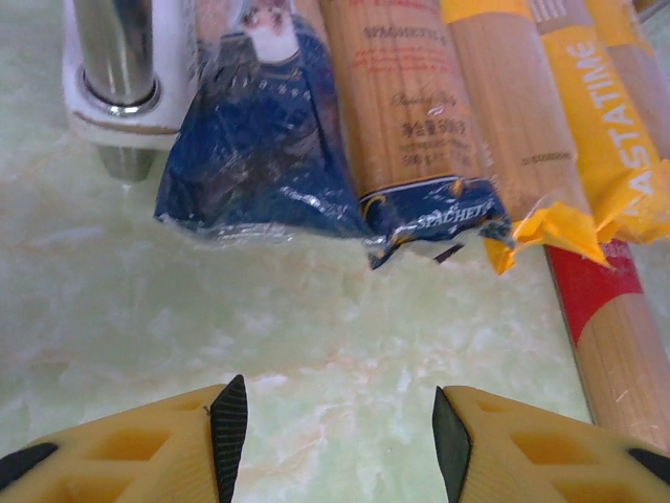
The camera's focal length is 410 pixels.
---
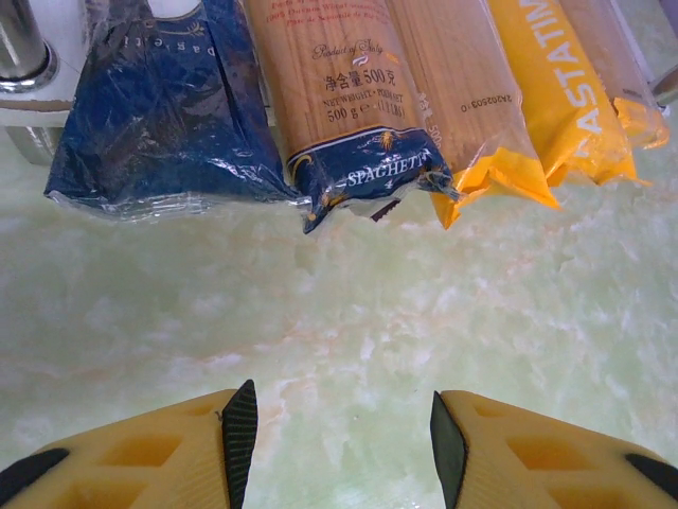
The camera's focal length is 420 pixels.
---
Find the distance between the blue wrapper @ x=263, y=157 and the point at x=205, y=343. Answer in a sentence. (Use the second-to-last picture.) Measured in 3D, the distance from the blue wrapper @ x=263, y=157 to the point at x=205, y=343 is 111 mm.
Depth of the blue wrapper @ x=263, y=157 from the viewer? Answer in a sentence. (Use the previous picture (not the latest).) The depth of the blue wrapper @ x=263, y=157 is 144 mm.
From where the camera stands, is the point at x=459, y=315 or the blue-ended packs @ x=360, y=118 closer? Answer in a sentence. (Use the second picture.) Of the blue-ended packs @ x=360, y=118 and the point at x=459, y=315, the one nearer the lens is the blue-ended packs @ x=360, y=118.
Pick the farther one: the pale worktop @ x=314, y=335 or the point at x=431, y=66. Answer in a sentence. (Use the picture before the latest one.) Given the pale worktop @ x=314, y=335 and the point at x=431, y=66, the farther one from the lens is the pale worktop @ x=314, y=335.
